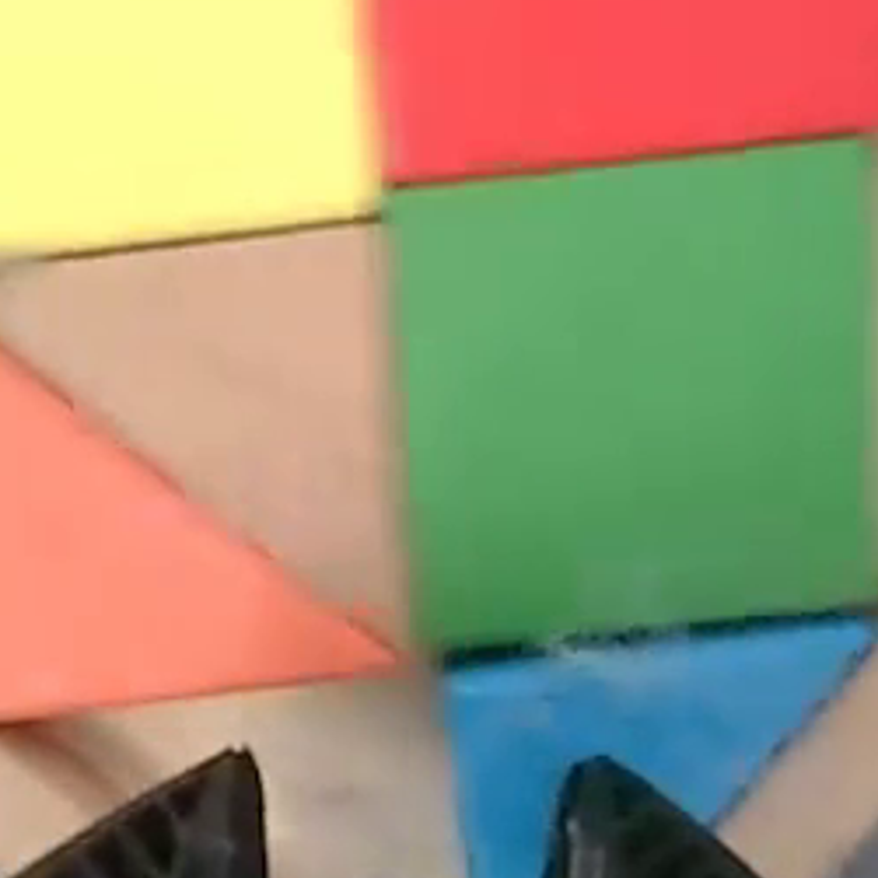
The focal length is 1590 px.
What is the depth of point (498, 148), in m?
0.130
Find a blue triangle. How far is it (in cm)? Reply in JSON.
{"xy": [690, 708], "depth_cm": 14.2}
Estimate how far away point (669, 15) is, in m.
0.128
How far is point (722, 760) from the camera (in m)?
0.143
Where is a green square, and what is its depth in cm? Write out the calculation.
Location: (638, 341)
Edge pixels: (408, 416), (875, 374)
Apparent span = √((875 − 408)² + (416 − 374)²) = 469 px
Real span ≈ 4.0 cm
Depth = focal length × real span / apparent span = 1590 × 4.0 / 469 = 13.6 cm
